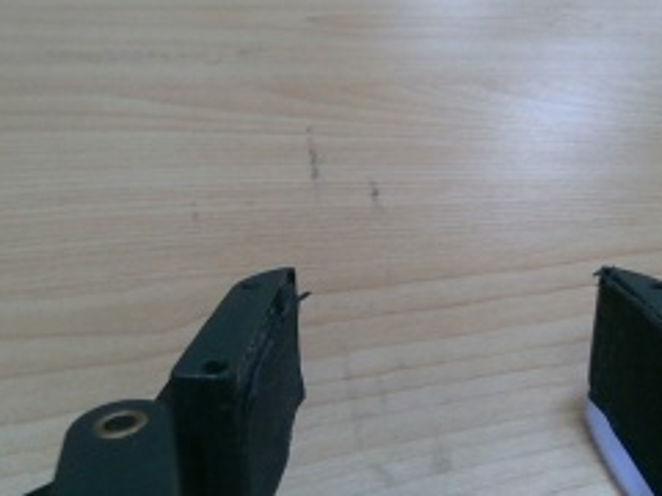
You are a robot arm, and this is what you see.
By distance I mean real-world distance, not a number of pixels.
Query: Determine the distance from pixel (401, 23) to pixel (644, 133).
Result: About 0.13 m.
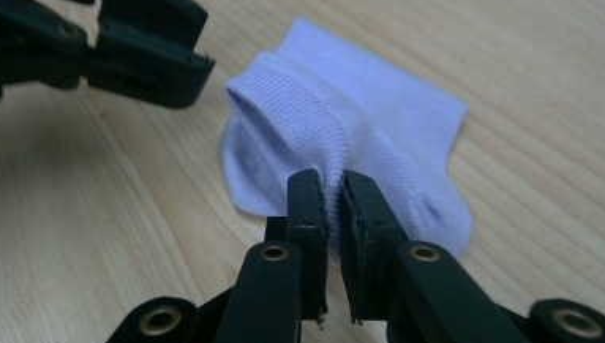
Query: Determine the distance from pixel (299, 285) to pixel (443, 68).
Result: About 0.14 m.
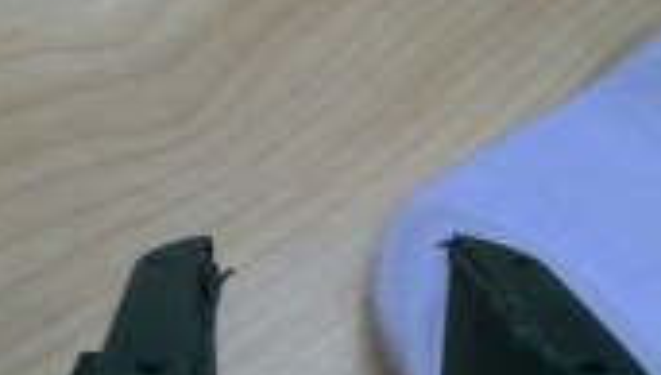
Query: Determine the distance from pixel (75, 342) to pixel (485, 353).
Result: About 0.08 m.
